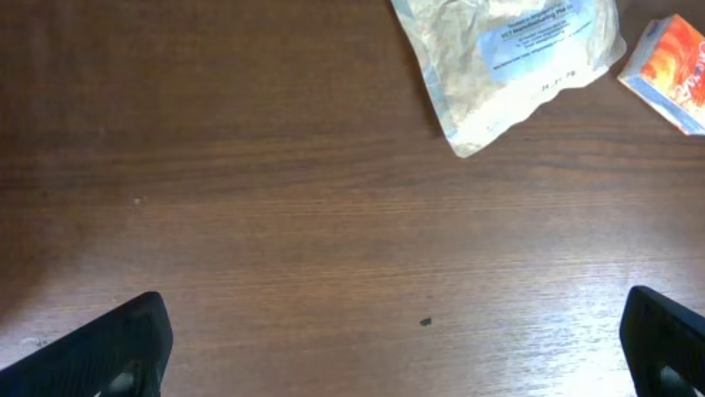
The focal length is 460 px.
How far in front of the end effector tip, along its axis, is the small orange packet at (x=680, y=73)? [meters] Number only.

0.230

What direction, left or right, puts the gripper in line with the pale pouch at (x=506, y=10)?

right

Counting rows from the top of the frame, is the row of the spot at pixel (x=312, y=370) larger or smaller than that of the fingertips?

Larger

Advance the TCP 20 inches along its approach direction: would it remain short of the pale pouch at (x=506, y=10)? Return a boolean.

False

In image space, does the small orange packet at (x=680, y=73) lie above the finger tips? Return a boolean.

True

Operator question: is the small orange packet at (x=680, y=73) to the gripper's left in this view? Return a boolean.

False

